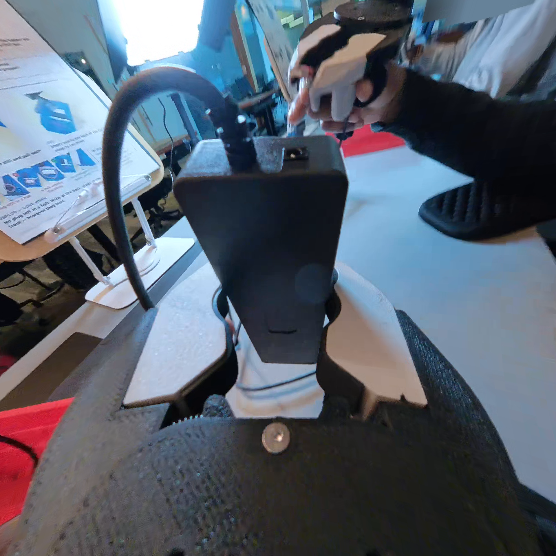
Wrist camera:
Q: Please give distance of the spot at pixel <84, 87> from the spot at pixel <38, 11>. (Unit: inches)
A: approx 209.0 in
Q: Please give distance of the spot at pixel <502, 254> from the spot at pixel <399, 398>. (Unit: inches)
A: approx 14.2 in
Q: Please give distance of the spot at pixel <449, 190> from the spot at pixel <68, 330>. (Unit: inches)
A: approx 29.0 in
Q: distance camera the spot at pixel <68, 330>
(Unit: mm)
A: It's about 438 mm away.
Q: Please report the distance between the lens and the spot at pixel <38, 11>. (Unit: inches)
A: The camera is 128.0 in from the spot at pixel <38, 11>.
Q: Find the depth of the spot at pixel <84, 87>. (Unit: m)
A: Close to 0.435 m.
